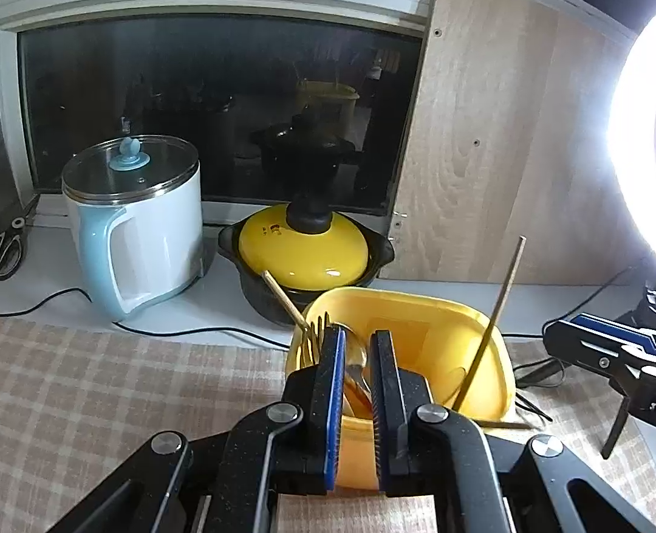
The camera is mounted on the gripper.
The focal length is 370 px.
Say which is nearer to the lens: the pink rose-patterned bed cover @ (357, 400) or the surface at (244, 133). No pink rose-patterned bed cover in view
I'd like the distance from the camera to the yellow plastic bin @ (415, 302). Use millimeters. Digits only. 275
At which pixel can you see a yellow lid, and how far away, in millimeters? (311, 251), 377 mm
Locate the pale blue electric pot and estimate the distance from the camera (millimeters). (141, 233), 342 mm
